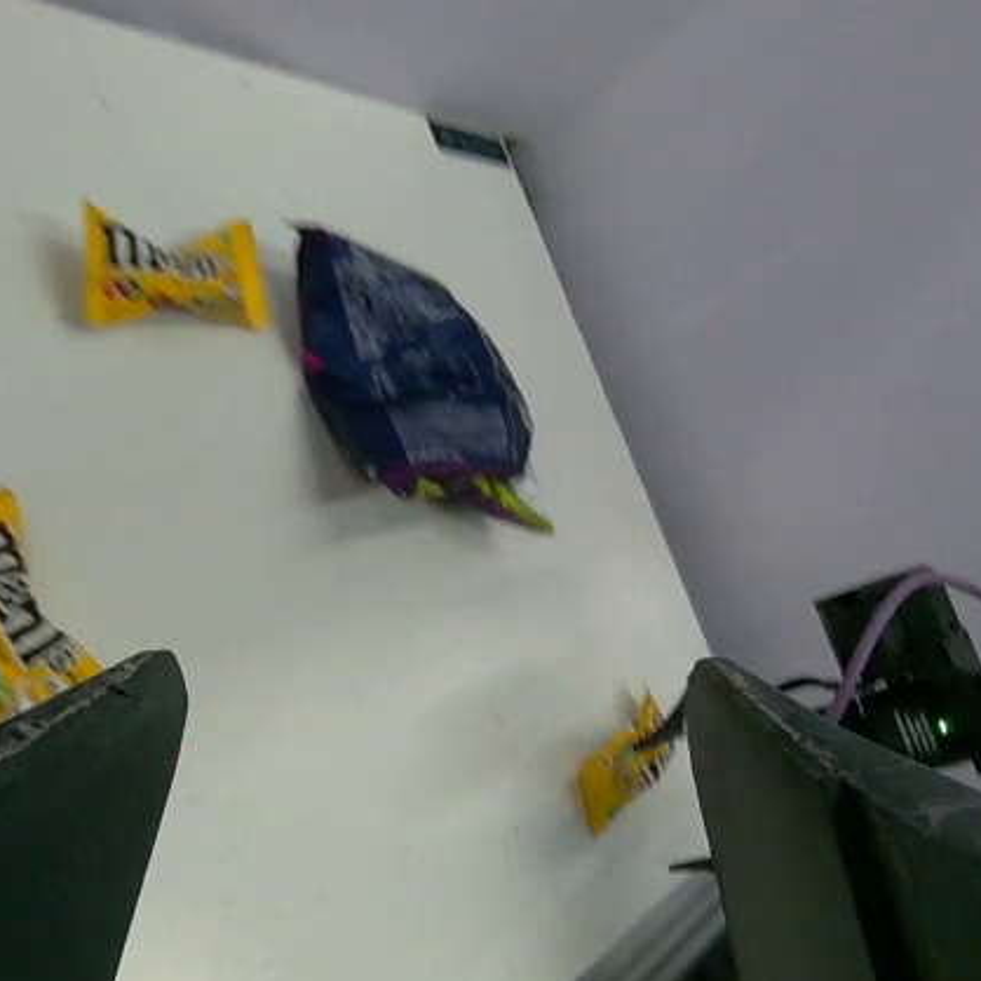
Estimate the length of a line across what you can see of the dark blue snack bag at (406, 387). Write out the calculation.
True size: about 12.4 cm
Edges: (330, 426), (491, 345)
Size in the image = sqrt((491 - 330)^2 + (426 - 345)^2) = 180 px
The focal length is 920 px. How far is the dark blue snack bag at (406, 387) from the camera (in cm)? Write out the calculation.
Distance from the camera = focal length * true size / size in the image = 920 * 12.4 / 180 = 63.4 cm
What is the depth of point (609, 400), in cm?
94.5
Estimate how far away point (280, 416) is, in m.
0.593
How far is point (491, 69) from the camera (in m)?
0.809
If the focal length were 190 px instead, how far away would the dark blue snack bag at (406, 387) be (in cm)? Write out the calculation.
Distance from the camera = focal length * true size / size in the image = 190 * 12.4 / 180 = 13.1 cm
